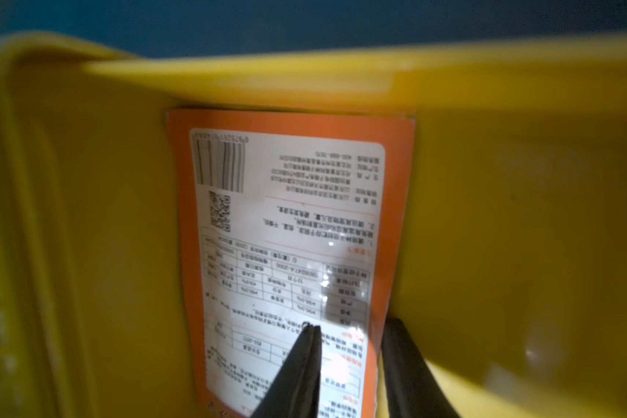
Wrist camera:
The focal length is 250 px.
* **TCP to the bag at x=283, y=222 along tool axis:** 1.0 in.
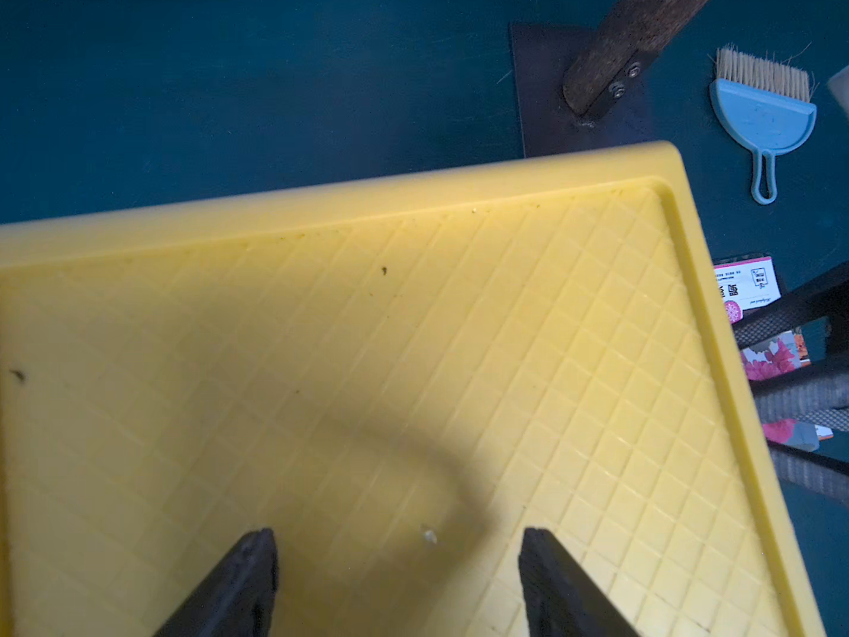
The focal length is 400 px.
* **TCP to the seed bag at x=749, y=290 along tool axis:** 10.8 in.
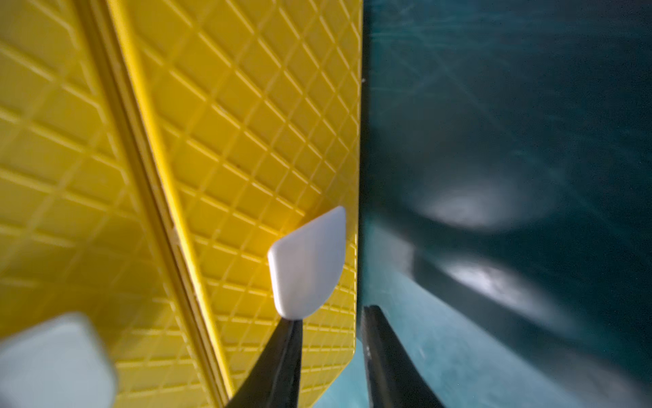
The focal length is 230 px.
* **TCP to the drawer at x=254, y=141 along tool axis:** 0.4 in.
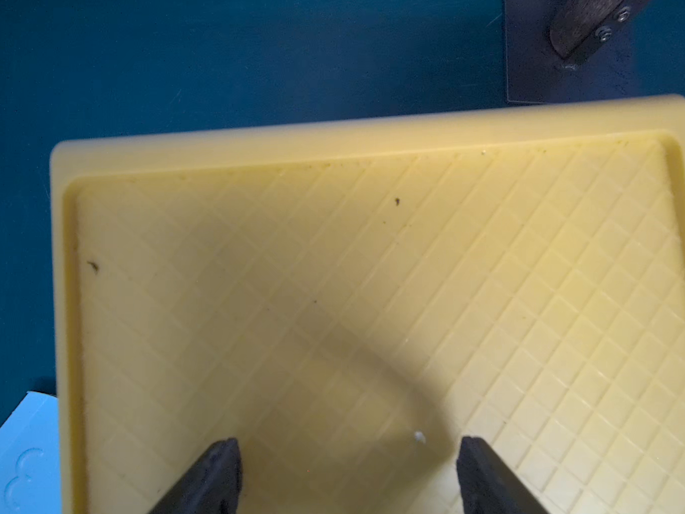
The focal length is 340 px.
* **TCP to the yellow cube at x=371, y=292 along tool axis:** 0.9 in.
